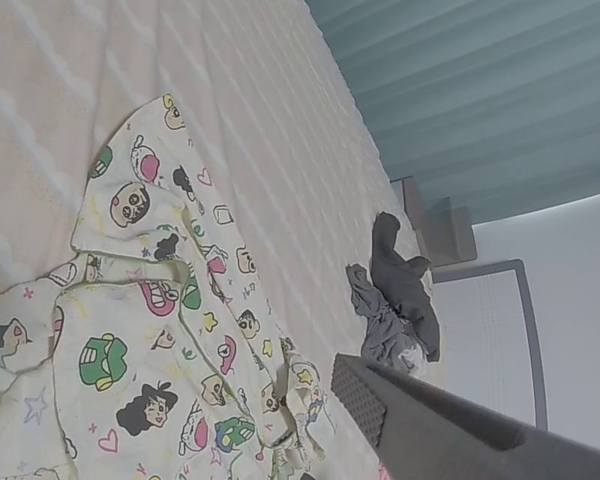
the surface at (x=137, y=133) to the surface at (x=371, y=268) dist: 81.2 centimeters.
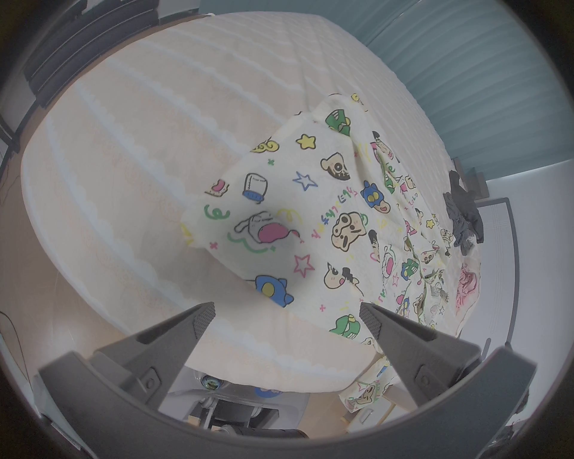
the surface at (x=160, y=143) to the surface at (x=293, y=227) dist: 16.9 centimeters.
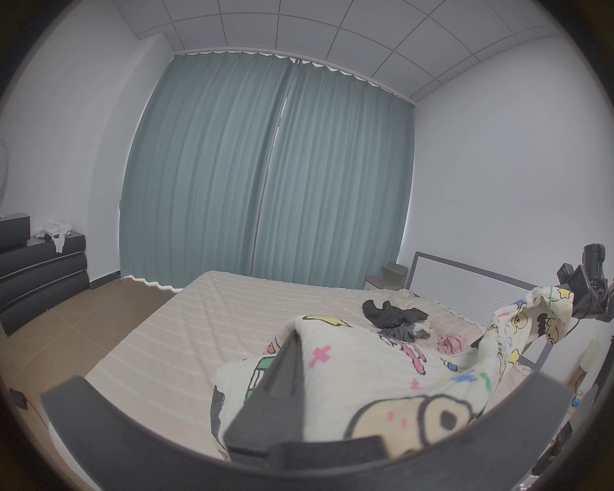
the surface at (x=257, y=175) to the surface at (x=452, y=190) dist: 186.9 centimeters.
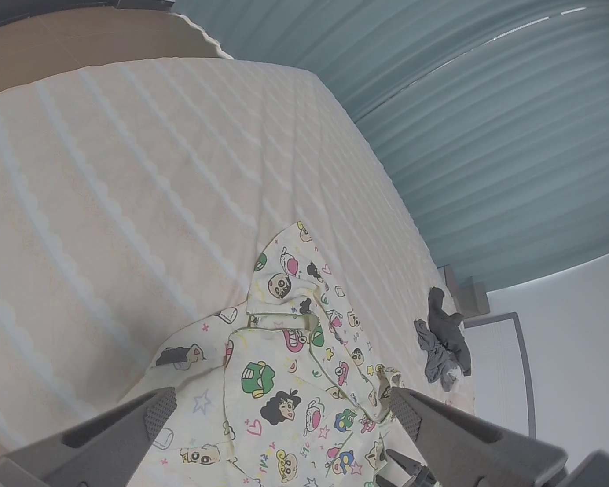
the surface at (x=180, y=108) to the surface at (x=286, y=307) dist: 38.2 centimeters.
